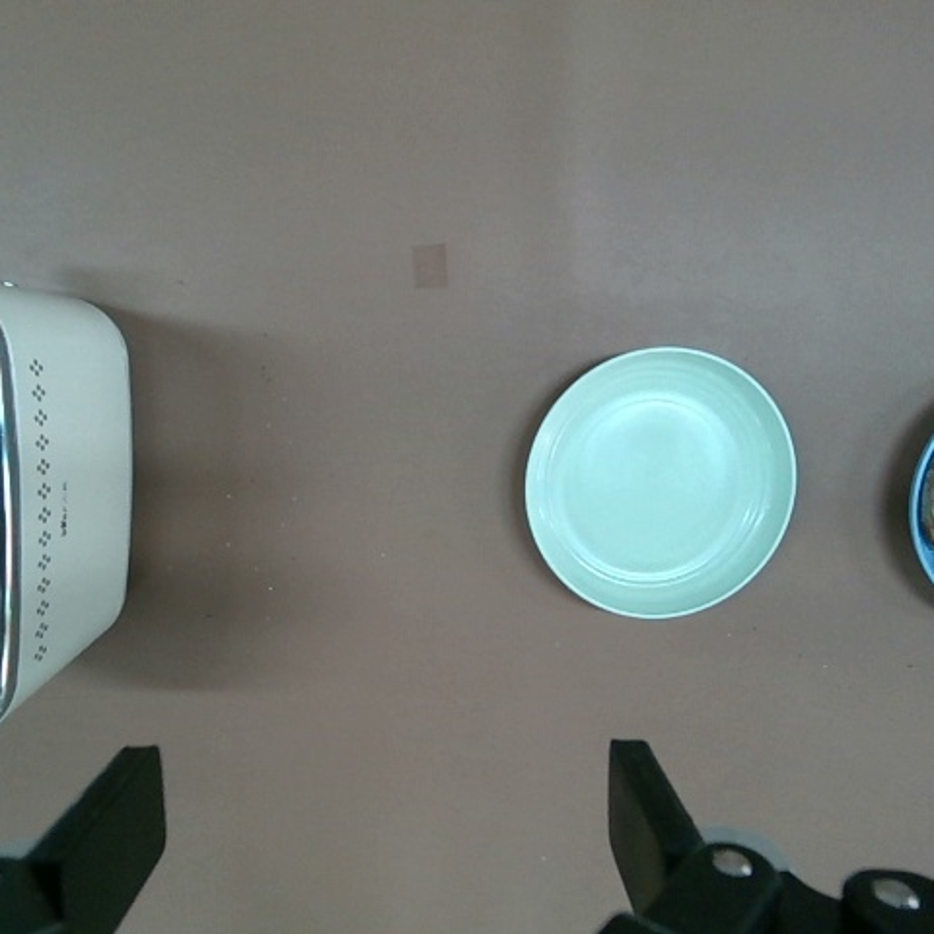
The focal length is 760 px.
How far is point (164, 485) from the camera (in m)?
0.553
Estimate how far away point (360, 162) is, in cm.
52.6
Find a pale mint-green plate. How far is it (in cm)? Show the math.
Position in the image: (662, 456)
Opposite edges: (526, 483), (794, 483)
Span in pixels = 794 - 526 = 268 px
Physical span ~ 19.9 cm
Distance = focal length * physical span / span in pixels = 760 * 19.9 / 268 = 56.4 cm
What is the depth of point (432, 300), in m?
0.541
